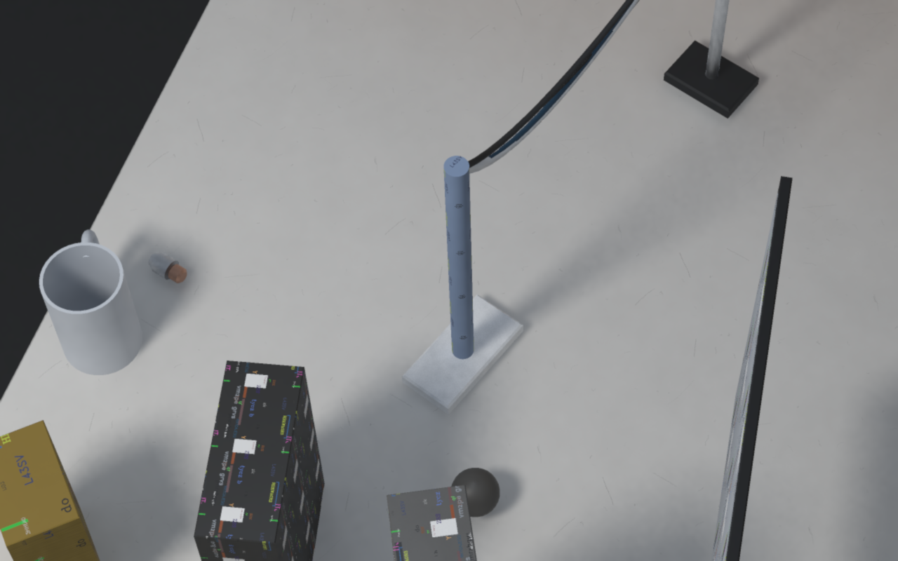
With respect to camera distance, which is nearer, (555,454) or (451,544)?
(451,544)

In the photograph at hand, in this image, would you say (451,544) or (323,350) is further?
(323,350)

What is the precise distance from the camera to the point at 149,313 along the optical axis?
187.7cm

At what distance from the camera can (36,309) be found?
260.0cm

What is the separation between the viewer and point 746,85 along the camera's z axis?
6.495ft

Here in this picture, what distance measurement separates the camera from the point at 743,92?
6.481 ft

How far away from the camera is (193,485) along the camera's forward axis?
70.23 inches

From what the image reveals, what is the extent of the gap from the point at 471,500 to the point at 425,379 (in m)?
0.138

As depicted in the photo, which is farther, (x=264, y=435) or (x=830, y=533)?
(x=830, y=533)

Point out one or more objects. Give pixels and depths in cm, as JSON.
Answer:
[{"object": "ball", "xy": [479, 490], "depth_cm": 172.9}, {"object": "mug", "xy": [86, 287], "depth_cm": 184.5}]

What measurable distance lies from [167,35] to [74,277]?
1062 millimetres

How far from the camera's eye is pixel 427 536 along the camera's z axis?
1.450 m

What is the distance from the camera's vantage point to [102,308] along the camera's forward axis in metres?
1.756

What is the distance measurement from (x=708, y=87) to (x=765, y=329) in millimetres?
693

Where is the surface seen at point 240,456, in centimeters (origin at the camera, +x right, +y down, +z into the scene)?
(-16.0, 13.6, 155.9)

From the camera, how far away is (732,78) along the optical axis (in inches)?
78.12

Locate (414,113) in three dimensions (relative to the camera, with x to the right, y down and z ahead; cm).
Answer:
(-3.4, -16.4, 198.9)

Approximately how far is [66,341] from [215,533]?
1.150 feet
